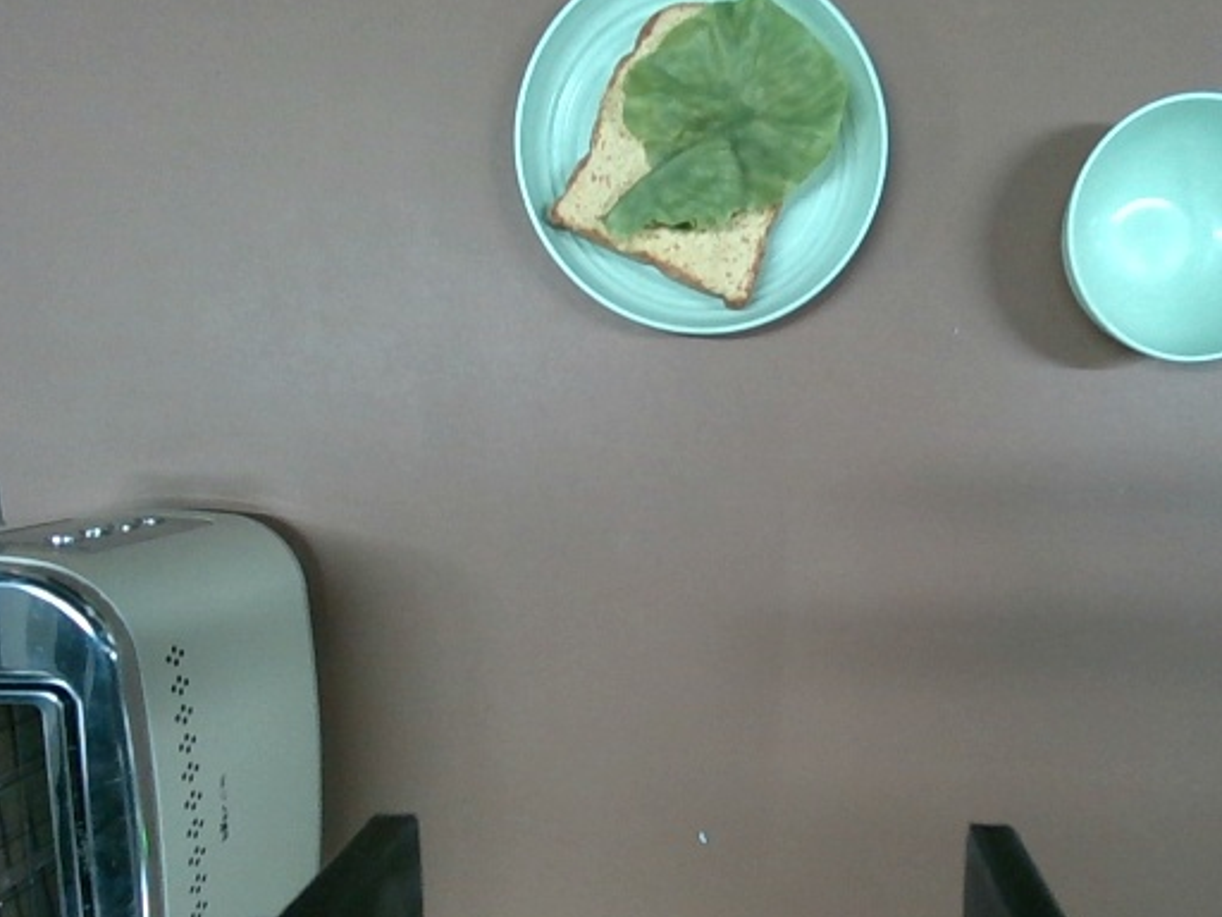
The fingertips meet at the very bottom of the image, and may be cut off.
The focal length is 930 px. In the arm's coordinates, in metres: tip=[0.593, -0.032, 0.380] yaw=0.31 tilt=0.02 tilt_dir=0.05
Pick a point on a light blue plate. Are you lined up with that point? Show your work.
Light blue plate: at (826, 220)
Where the gripper would land: (722, 569)
Gap right in the picture ~ 0.061 m
Gap up in the picture ~ 0.195 m
Picture right, in the arm's axes = (cos(yaw), sin(yaw)) = (cos(0.31), sin(0.31)) = (0.952, 0.305)
Picture up, in the arm's axes = (-sin(yaw), cos(yaw)) = (-0.305, 0.952)
Move = gap right * picture right + gap up * picture up = 0.061 * (0.952, 0.305) + 0.195 * (-0.305, 0.952) = (-0.001, 0.204) m
Goal = tip + move = (0.593, -0.032) + (-0.001, 0.204) = (0.592, 0.172) m
Length of the move = sqrt((-0.001)**2 + 0.204**2) = 0.204 m
Lined up (within 0.02 m)? 0.204 >= 0.02, so no
